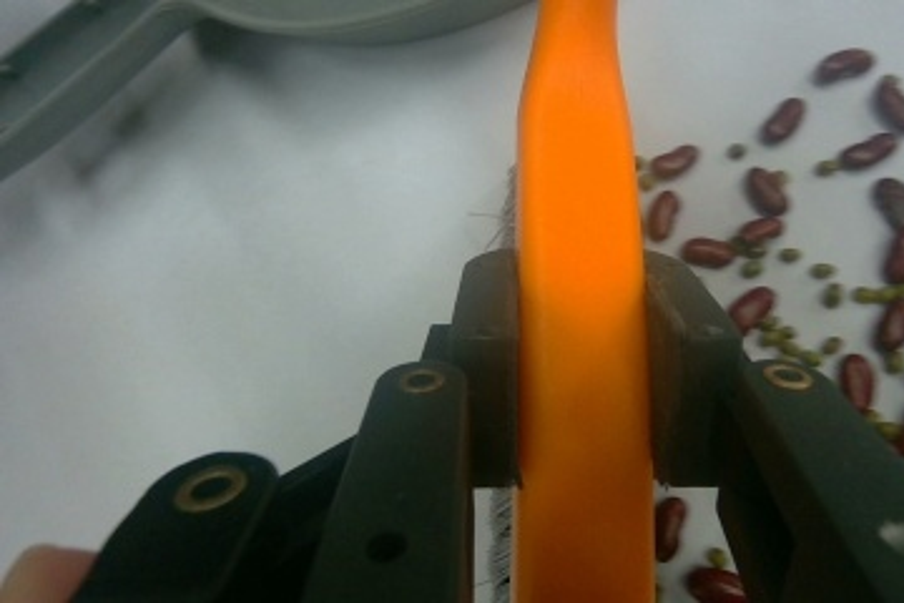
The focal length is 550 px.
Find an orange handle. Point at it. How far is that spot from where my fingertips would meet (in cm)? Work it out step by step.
Where the fingertips would meet: pixel (574, 333), depth ≈ 11.2 cm
Orange handle: pixel (586, 496), depth ≈ 8.3 cm
Forward = object depth - fingertip depth = 8.3 - 11.2 = -2.9 cm
Right of the fingertips ≈ 0.0 cm
Down from the fingertips ≈ 2.3 cm
Total distance = sqrt(forward^2 + right^2 + down^2) = sqrt((-2.9)^2 + 0.0^2 + 2.3^2) = 3.7 cm
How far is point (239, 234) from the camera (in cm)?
18.3
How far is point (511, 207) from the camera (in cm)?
17.0
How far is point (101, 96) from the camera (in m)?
0.17
